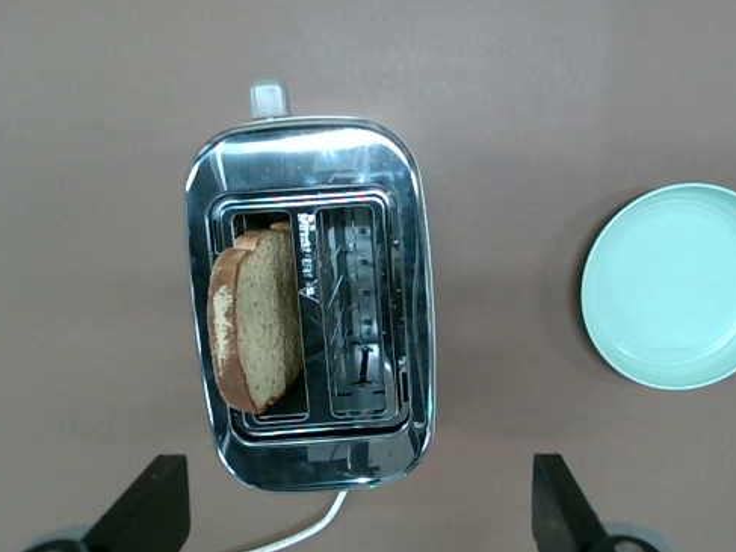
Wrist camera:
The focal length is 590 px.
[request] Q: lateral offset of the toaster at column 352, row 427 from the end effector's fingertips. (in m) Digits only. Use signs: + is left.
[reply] 0.021
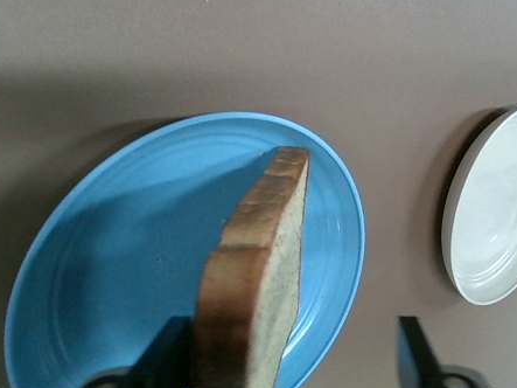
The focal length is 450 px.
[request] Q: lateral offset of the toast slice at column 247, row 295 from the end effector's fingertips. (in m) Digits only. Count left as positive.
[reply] 0.013
